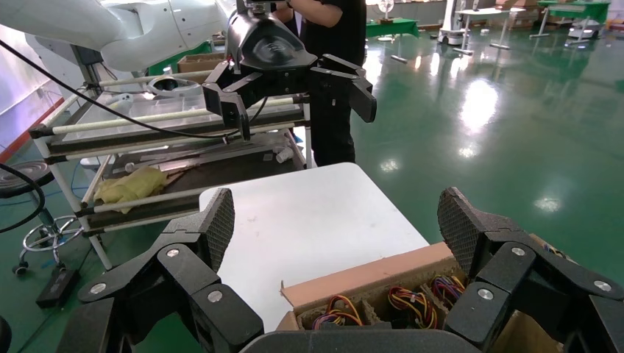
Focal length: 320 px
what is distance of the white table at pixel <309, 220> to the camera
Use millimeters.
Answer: 844mm.
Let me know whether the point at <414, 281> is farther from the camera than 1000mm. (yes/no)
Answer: No.
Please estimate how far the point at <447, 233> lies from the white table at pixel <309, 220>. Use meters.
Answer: 0.714m.
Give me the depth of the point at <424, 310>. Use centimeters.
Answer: 39.0cm.
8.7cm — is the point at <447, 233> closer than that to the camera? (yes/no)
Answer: No.
